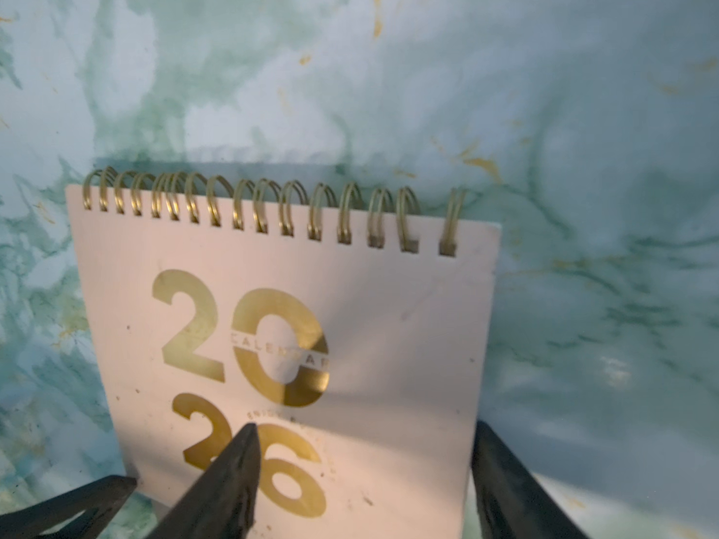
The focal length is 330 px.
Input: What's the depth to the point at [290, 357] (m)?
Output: 0.101 meters
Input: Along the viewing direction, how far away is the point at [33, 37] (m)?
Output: 0.121 meters
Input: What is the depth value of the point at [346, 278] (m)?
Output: 0.088 meters
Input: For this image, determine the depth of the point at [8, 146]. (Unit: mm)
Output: 145 millimeters
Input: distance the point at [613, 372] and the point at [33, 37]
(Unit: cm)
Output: 21.9 centimeters
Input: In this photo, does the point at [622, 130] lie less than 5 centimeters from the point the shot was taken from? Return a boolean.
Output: false
